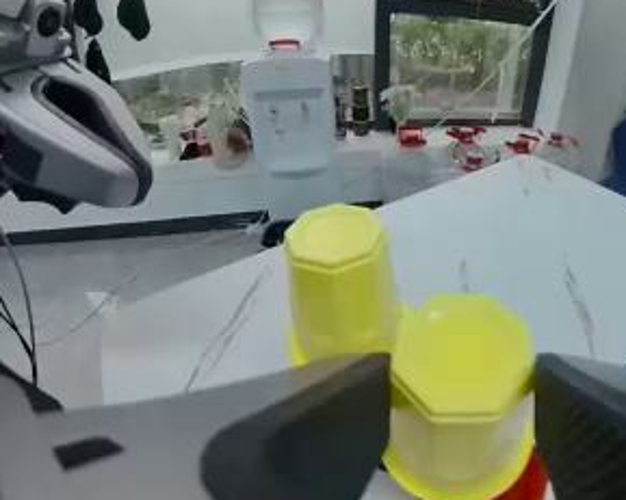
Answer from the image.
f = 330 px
Camera distance of the spot at pixel column 360, row 111? In cm, please. Digits only.
Answer: 160.7
What's the depth of the yellow cup at column 460, row 395 in this frame? In cm, please. Digits only.
Answer: 9.6
Find the distance between the spot at pixel column 542, row 336 and the camera. In cm, please. Digits only.
Answer: 24.6
